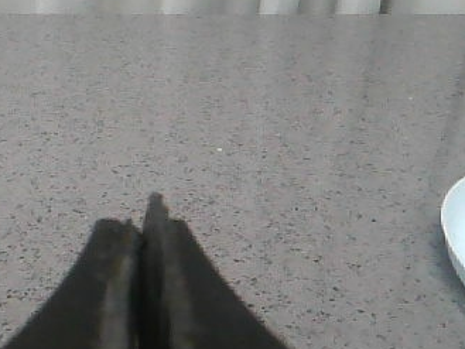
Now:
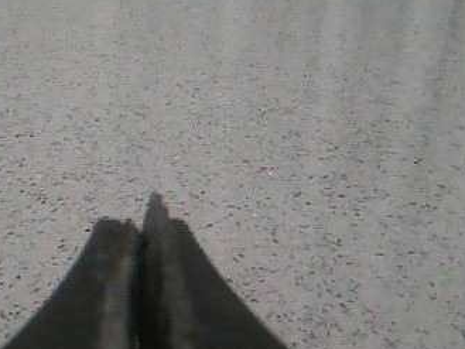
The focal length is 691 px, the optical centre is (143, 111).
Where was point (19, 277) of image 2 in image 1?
out of view
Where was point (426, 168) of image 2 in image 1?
[327, 264]
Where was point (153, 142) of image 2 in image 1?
hidden
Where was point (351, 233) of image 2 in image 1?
hidden
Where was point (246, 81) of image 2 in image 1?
[177, 159]
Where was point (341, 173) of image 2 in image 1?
[254, 273]
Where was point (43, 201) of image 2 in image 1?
out of view
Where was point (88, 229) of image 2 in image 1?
out of view
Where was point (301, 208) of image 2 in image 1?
hidden
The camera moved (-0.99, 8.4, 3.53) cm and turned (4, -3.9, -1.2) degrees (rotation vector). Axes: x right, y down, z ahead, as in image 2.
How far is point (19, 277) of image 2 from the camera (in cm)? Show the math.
Match in image 1: out of view, so can't triangulate
Estimated depth: about 24.5 cm
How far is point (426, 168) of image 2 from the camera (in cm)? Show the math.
Match in image 1: (327, 264)
Lens distortion: small
Corrected for the turn = (327, 264) rotated by (-4, 3.9, 1.2) degrees = (378, 324)
Parallax in y = 324 - 168 = 156 px
Pixels from centre = 324 - 111 = 213 px
Depth = (focal length * move down - pixels from centre * move ahead) / parallax = (691 * 8.4 - 213 * 3.53) / 156 = (5804.4 - 751.89) / 156 = 5052.51 / 156 = 32.4 cm
